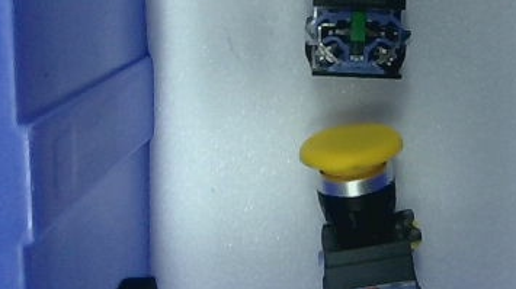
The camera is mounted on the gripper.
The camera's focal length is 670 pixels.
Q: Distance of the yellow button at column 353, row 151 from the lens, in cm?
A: 24.3 centimeters.
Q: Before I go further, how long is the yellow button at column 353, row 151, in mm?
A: 37 millimeters.
